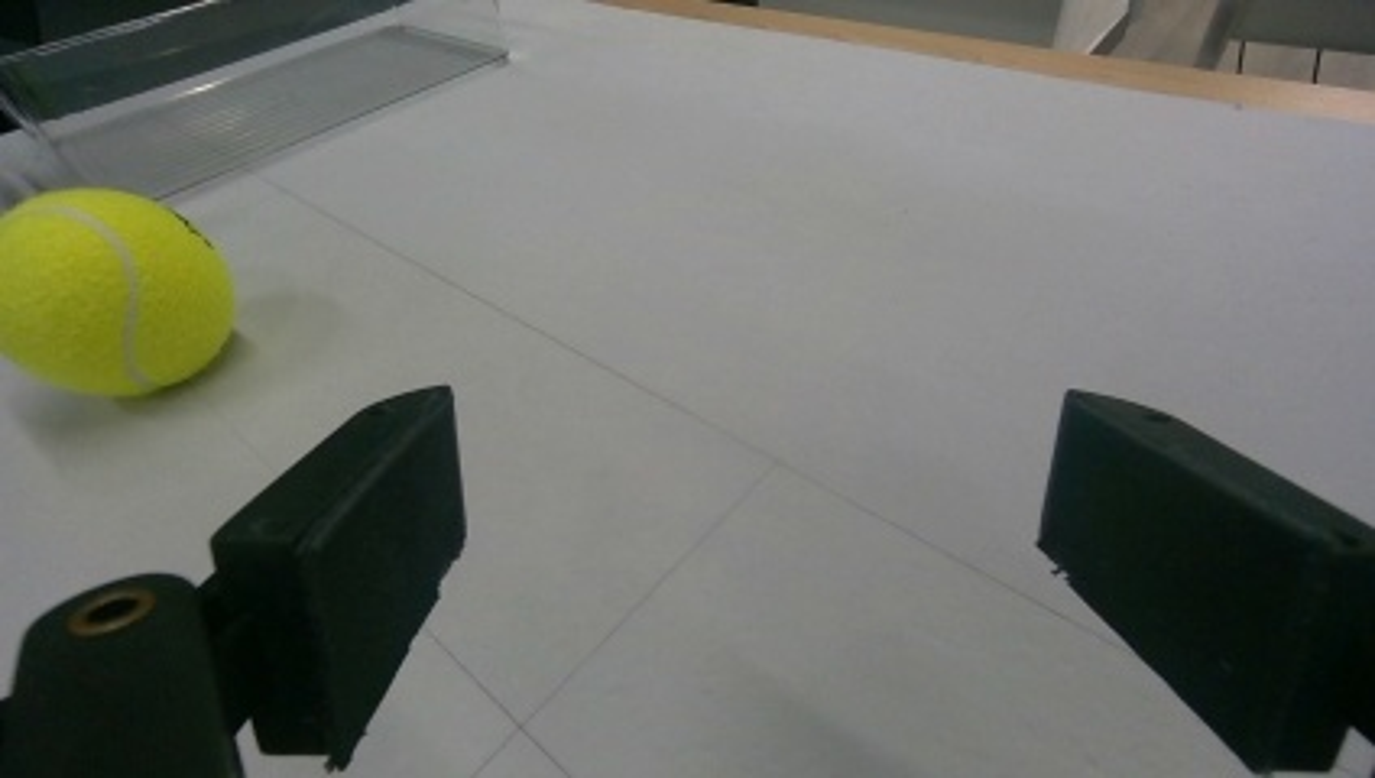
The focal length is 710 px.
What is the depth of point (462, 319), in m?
0.259
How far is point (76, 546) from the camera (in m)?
0.196
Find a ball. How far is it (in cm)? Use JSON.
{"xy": [105, 293], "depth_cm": 20.7}
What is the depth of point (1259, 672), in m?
0.065
